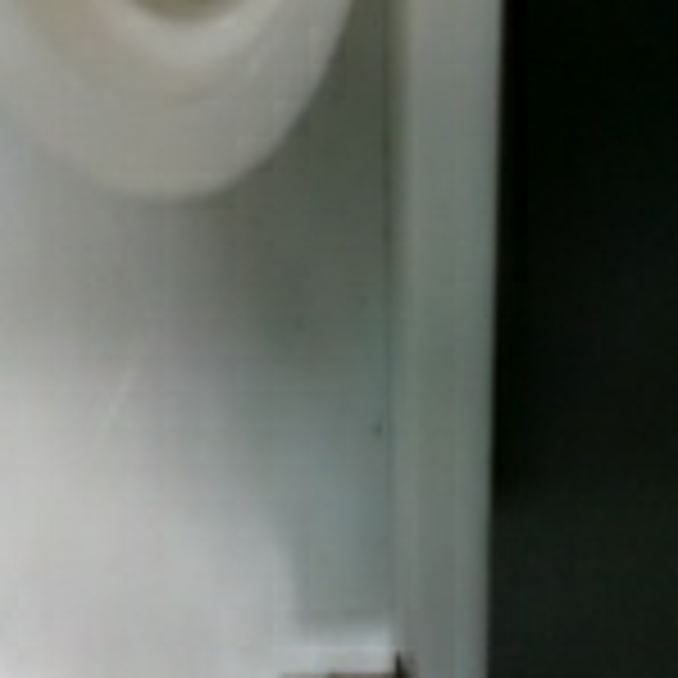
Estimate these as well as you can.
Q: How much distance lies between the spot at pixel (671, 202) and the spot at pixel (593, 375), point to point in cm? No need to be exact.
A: 2 cm.
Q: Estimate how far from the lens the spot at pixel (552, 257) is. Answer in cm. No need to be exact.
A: 10 cm.
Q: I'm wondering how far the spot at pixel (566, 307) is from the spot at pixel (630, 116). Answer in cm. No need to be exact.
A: 2 cm.
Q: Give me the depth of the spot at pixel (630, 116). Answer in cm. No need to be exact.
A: 10 cm.
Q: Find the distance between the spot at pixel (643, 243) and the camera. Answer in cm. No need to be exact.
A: 10 cm.
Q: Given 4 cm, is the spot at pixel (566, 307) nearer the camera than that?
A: No.
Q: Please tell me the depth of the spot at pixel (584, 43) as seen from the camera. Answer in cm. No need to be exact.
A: 10 cm.
